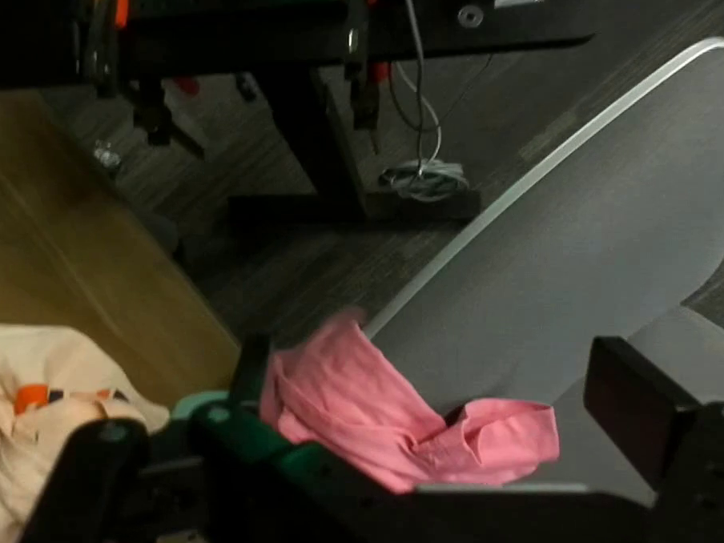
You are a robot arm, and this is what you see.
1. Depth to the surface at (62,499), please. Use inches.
3.4
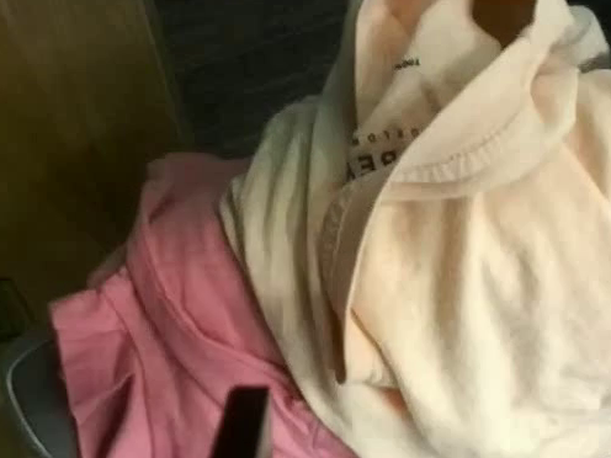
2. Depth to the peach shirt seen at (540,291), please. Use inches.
11.6
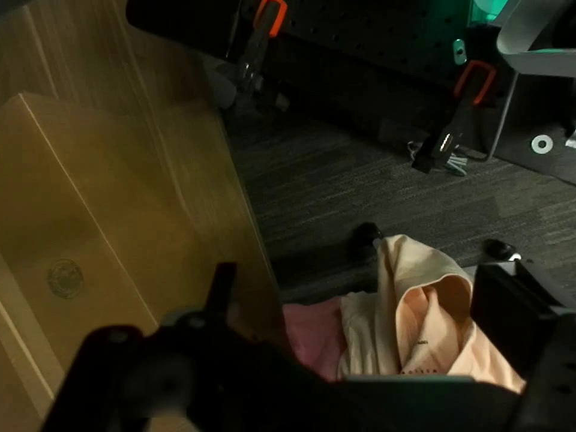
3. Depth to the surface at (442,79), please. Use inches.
18.3
